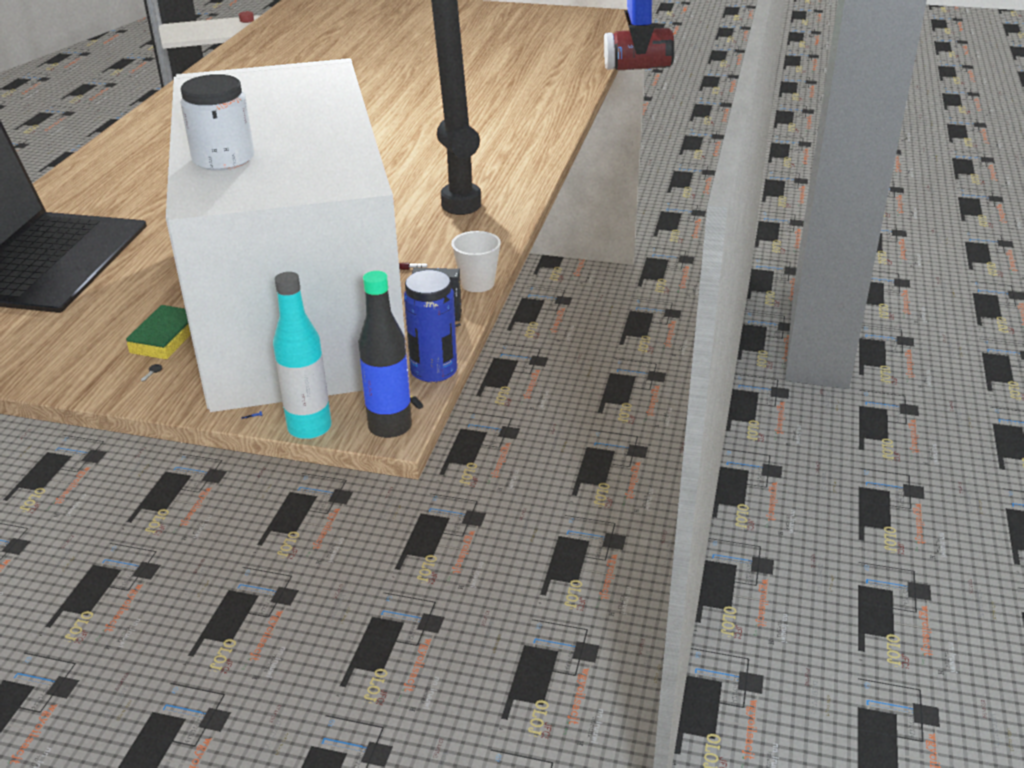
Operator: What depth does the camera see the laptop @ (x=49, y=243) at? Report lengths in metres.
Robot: About 1.92 meters.
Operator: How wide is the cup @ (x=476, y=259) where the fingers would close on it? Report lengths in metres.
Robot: About 0.06 meters.
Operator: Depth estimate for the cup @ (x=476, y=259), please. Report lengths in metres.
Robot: About 1.74 meters.
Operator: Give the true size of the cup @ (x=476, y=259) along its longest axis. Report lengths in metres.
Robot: About 0.10 meters.
